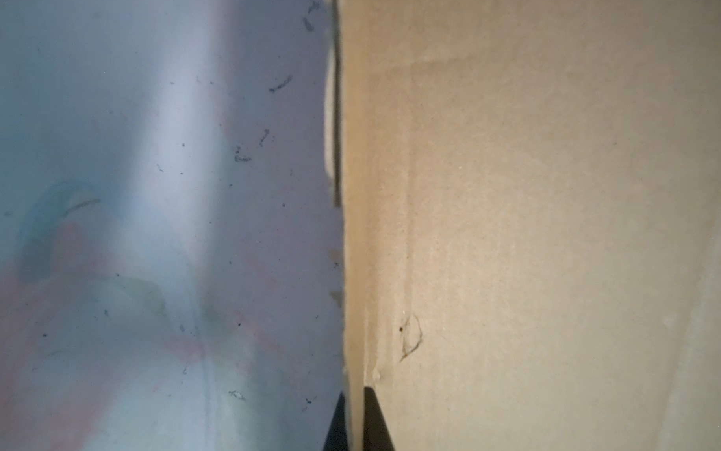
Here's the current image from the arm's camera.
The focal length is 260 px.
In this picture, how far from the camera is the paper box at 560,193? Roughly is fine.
Around 0.11 m.
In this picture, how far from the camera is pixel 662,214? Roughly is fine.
Around 0.11 m.
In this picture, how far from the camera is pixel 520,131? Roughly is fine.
Around 0.10 m.
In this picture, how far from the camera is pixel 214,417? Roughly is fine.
Around 0.13 m.
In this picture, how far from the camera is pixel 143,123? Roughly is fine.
Around 0.11 m.
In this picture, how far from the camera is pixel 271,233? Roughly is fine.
Around 0.12 m.
